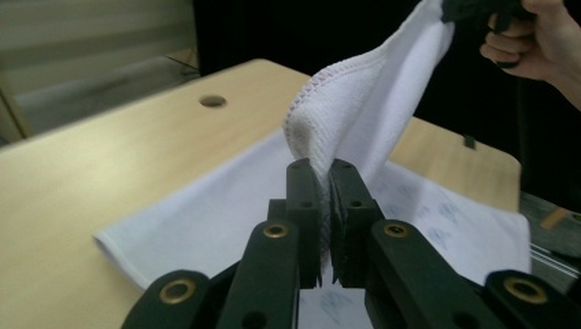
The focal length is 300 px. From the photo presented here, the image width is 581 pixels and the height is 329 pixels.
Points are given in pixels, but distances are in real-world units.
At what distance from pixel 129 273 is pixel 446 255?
34.0 centimetres

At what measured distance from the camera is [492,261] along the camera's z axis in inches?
13.64

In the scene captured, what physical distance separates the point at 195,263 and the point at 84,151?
0.243 m

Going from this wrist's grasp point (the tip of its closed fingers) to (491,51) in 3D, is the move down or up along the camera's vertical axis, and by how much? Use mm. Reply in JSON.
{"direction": "up", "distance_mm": 144}

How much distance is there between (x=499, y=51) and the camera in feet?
1.160

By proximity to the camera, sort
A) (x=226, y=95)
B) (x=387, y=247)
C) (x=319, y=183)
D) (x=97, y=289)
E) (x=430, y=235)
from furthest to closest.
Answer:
(x=226, y=95)
(x=430, y=235)
(x=97, y=289)
(x=319, y=183)
(x=387, y=247)

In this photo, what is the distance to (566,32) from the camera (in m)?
0.307

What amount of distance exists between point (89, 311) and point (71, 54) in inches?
58.48

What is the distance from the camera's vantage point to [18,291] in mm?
253

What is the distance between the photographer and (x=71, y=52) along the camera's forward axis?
1.322 meters

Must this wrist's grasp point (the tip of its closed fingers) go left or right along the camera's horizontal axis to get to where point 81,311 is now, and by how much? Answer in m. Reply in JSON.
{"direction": "left", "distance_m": 0.185}

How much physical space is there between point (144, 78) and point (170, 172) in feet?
6.132

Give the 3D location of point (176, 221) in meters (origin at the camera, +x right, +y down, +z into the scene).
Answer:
(-0.126, 0.064, 0.330)

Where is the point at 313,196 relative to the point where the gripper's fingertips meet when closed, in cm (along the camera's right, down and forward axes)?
(-0.4, 0.2, -2.9)

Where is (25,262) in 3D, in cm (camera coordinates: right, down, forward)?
(-24.4, 9.1, 27.3)

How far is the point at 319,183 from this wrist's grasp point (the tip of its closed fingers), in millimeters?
10

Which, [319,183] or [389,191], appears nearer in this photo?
[319,183]

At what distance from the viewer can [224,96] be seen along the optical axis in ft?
1.874

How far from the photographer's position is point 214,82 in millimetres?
614

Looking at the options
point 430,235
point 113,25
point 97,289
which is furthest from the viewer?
point 113,25

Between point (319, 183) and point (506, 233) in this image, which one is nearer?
point (319, 183)

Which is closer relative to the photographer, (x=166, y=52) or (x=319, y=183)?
(x=319, y=183)

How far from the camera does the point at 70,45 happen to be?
1.307 meters

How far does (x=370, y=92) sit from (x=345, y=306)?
8.35 inches

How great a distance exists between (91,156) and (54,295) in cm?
19.5

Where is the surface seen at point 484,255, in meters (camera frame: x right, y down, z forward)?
(0.233, 0.109, 0.351)

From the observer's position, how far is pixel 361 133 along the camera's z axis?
0.536ft
